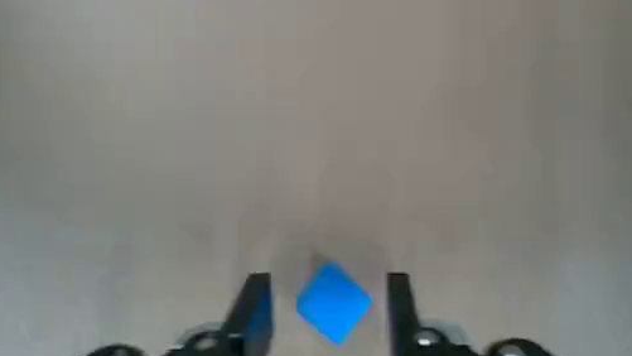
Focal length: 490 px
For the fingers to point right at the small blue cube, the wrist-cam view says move down.
